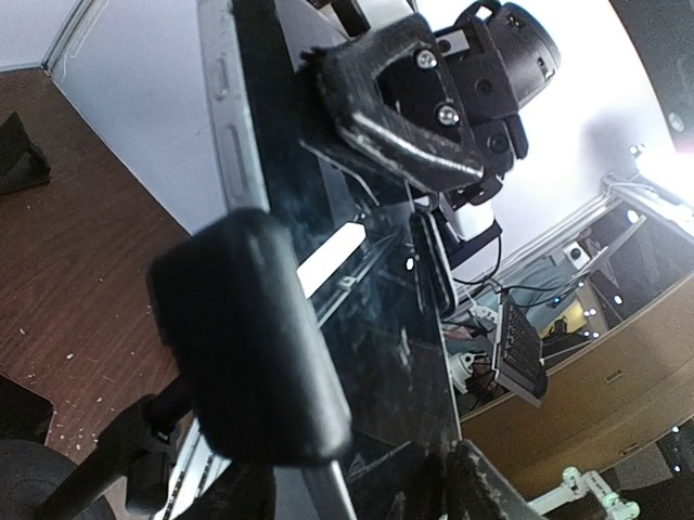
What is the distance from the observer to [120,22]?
1.689 feet

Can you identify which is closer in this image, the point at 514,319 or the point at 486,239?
the point at 486,239

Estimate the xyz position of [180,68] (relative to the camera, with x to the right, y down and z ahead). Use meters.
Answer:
(-0.338, -0.387, 0.572)

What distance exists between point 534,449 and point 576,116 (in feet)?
8.080

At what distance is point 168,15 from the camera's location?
518 mm

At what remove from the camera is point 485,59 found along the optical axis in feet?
0.394

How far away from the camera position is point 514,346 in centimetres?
68.2

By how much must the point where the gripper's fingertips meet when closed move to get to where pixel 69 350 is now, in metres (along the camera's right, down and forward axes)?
(-0.353, 0.045, 0.252)

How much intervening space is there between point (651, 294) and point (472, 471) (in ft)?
14.417

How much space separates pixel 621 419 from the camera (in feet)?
6.200

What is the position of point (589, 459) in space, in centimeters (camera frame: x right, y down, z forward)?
(172.8, 141.0, 208.6)

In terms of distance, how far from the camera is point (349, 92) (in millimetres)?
62

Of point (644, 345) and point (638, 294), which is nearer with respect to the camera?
point (644, 345)

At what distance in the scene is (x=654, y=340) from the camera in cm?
203.2

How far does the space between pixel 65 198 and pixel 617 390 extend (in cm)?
296.9

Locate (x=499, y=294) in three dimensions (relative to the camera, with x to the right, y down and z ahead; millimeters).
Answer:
(280, 47, 681)

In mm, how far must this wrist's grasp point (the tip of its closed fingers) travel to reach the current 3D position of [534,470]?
2757

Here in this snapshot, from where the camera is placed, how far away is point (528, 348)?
766 millimetres

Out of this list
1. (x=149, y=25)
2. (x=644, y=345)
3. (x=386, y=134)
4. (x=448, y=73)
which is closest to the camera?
(x=386, y=134)

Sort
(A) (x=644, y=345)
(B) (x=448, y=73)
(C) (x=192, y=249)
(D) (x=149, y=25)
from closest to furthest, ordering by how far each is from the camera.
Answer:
(C) (x=192, y=249), (B) (x=448, y=73), (D) (x=149, y=25), (A) (x=644, y=345)

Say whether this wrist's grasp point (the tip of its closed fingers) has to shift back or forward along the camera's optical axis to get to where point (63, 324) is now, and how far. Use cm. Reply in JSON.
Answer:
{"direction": "forward", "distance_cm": 26.1}

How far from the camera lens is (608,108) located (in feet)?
1.792

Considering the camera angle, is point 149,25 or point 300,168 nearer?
point 300,168

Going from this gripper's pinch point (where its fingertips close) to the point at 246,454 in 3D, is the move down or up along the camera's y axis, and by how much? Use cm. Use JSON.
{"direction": "up", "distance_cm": 2.8}

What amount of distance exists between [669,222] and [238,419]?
639 millimetres

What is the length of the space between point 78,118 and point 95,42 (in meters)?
0.180

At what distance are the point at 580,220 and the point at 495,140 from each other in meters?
0.671
